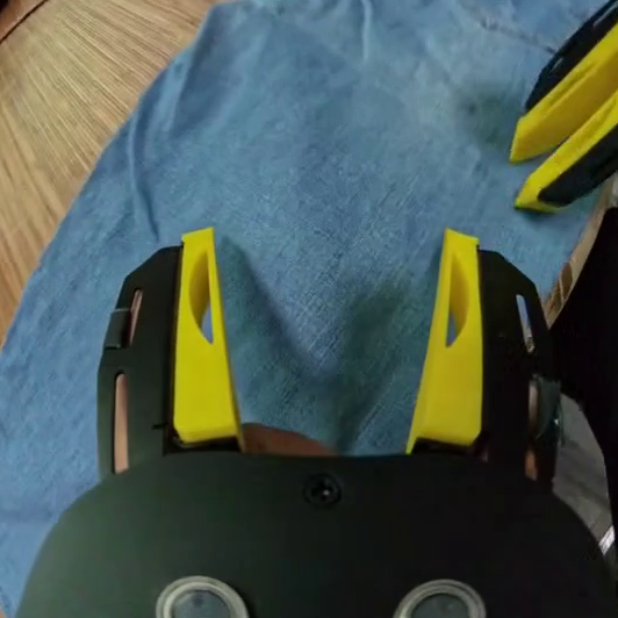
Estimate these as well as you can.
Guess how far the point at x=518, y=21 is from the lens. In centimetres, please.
27.9 cm.
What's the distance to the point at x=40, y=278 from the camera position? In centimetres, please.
29.8 cm.
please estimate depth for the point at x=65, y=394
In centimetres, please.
29.7 cm.
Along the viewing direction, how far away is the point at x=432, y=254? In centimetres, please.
28.0 cm.
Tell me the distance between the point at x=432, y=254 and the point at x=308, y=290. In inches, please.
4.6 in.
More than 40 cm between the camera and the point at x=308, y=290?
Nope.
